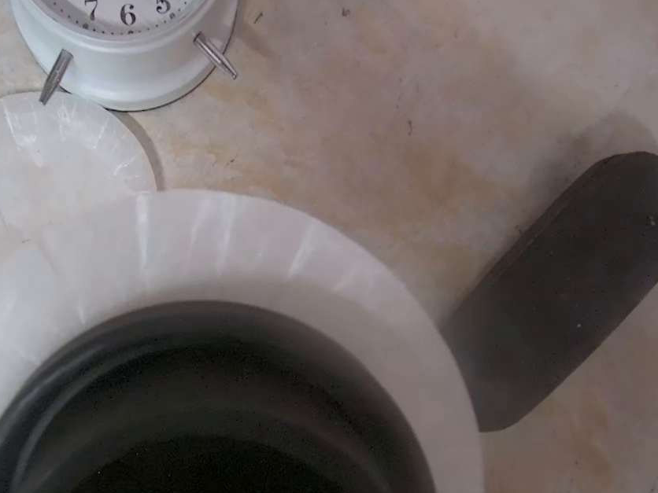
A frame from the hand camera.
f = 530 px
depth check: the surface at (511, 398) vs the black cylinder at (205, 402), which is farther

the surface at (511, 398)

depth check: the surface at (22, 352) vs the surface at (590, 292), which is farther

the surface at (590, 292)

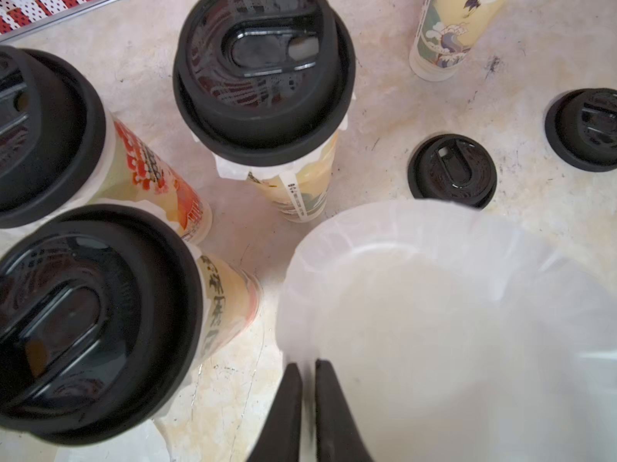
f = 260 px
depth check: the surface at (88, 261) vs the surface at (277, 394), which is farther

the surface at (88, 261)

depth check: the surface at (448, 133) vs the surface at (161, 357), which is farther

the surface at (448, 133)

